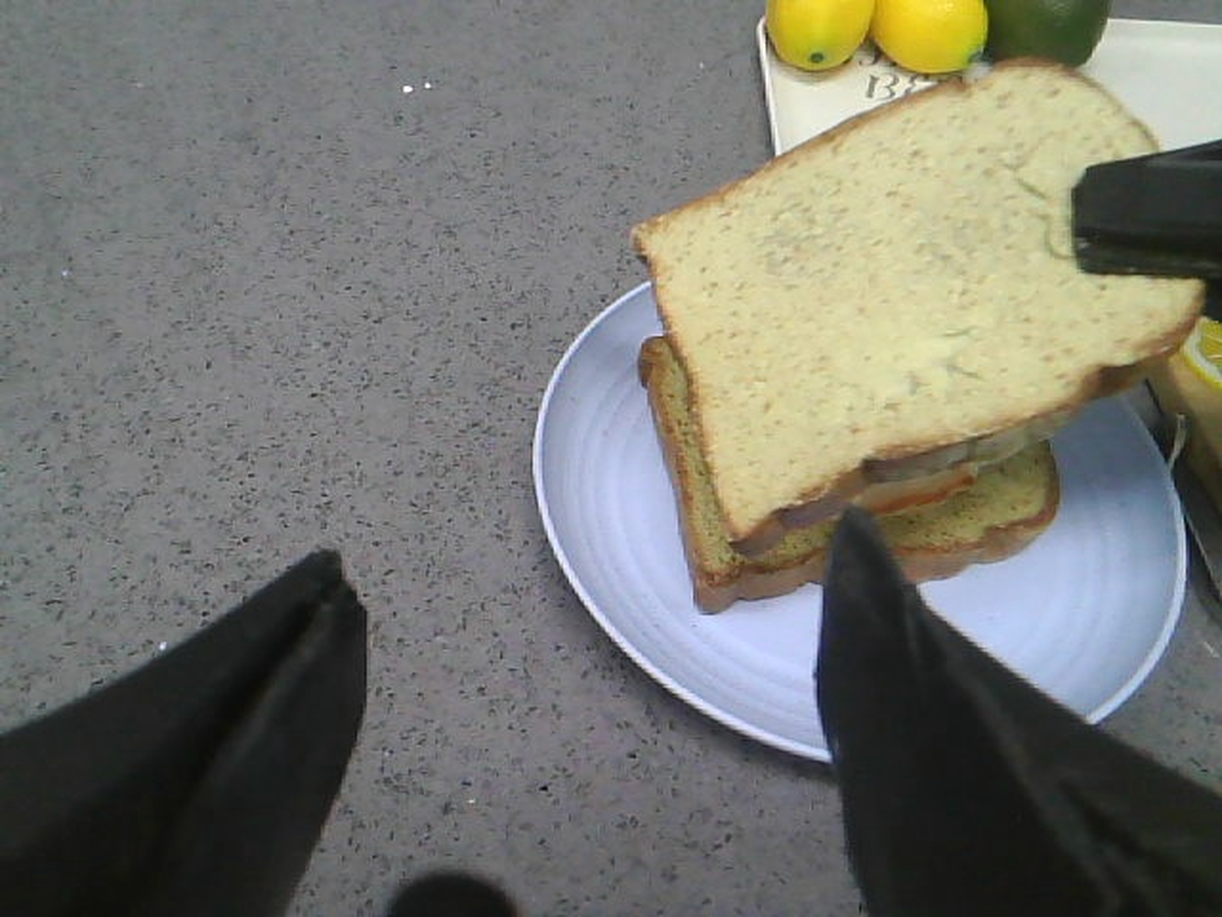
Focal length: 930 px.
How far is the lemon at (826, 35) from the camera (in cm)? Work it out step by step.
Real span ~ 5.4 cm
Opposite edges: (768, 35), (863, 35)
Apparent span = 863 - 768 = 95 px
Distance from the camera = focal length * real span / apparent span = 930 * 5.4 / 95 = 52.9 cm
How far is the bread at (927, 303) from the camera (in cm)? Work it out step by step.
Real span ~ 11.7 cm
Opposite edges: (857, 120), (988, 460)
Apparent span = sqrt((988 - 857)**2 + (460 - 120)**2) = 364 px
Distance from the camera = focal length * real span / apparent span = 930 * 11.7 / 364 = 29.9 cm
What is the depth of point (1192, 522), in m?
0.355
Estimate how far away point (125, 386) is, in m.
0.387
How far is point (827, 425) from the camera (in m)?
0.270
